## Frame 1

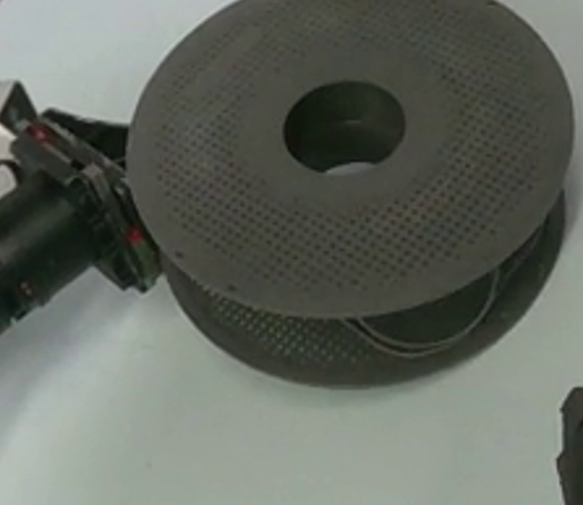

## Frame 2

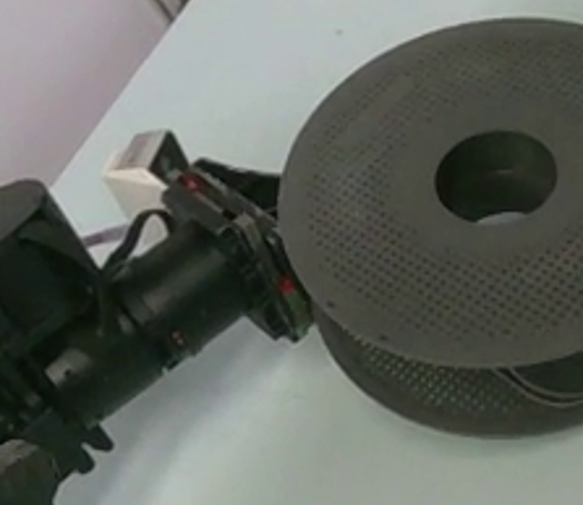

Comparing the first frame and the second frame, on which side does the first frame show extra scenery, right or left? right
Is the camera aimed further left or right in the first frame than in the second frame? right
